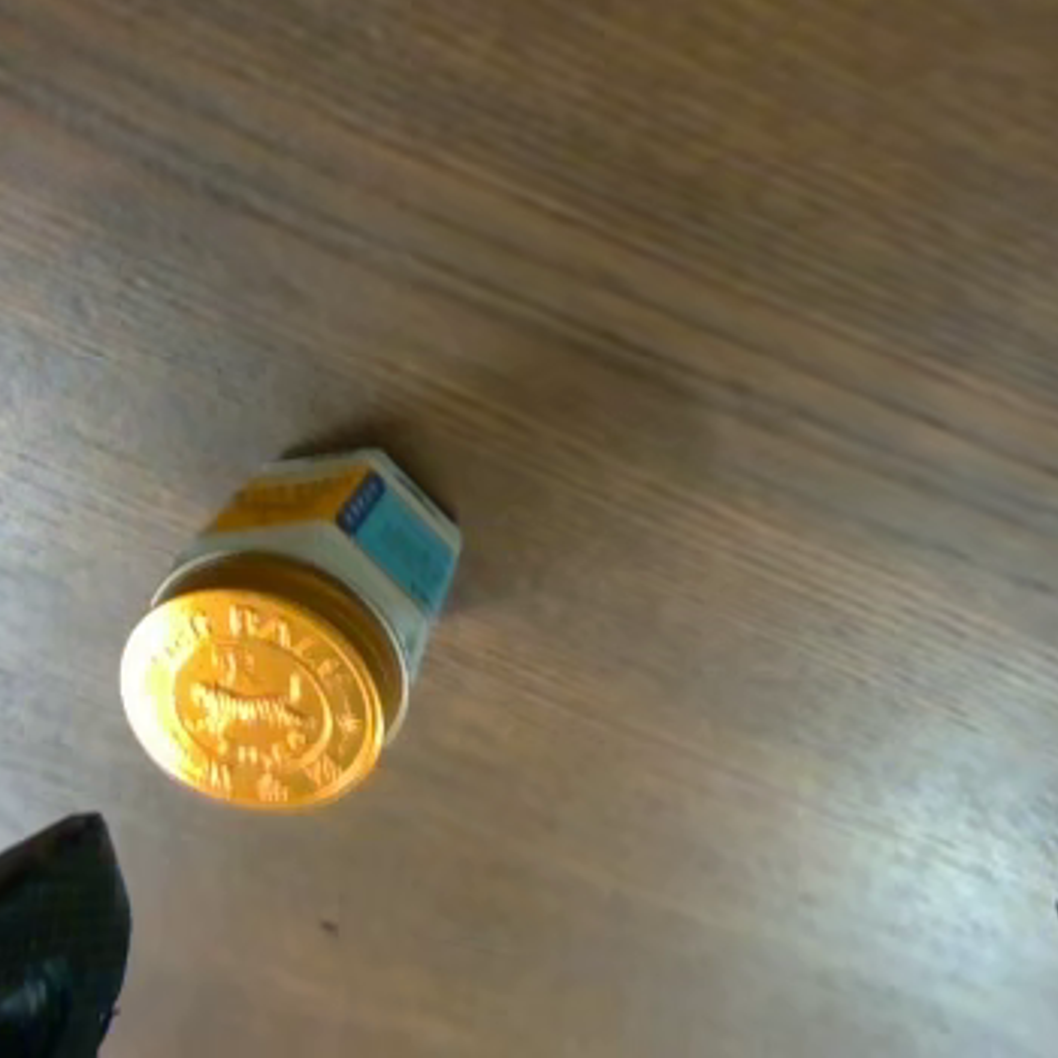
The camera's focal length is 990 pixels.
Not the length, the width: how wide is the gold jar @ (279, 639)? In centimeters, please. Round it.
4
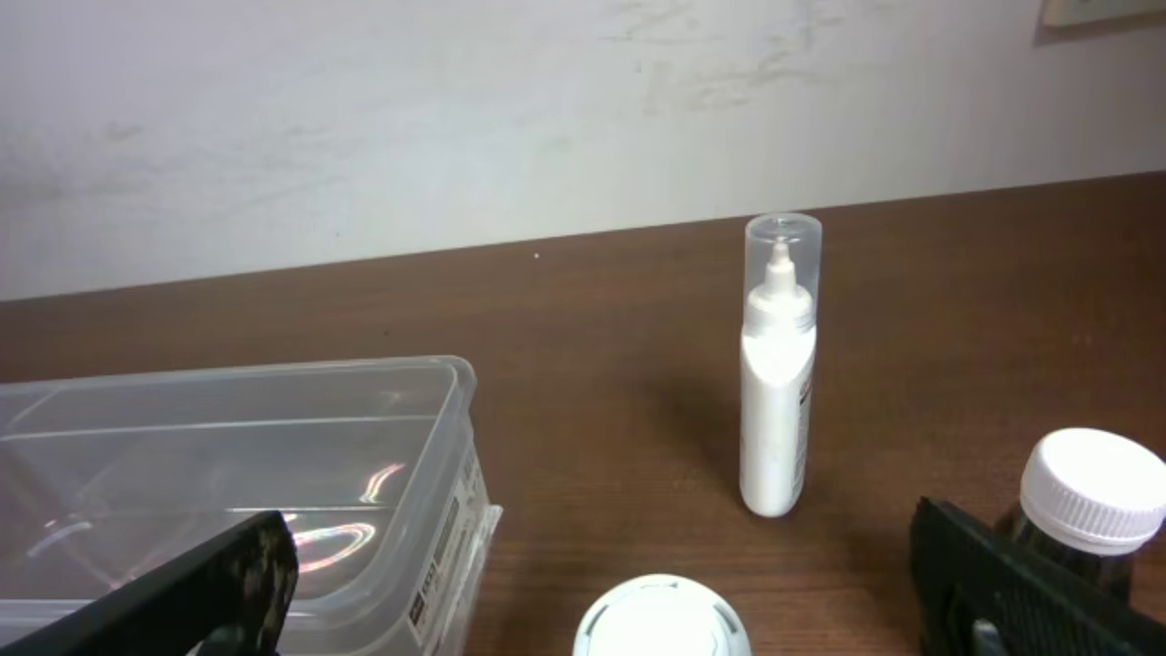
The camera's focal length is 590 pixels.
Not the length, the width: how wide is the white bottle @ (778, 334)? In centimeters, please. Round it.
3
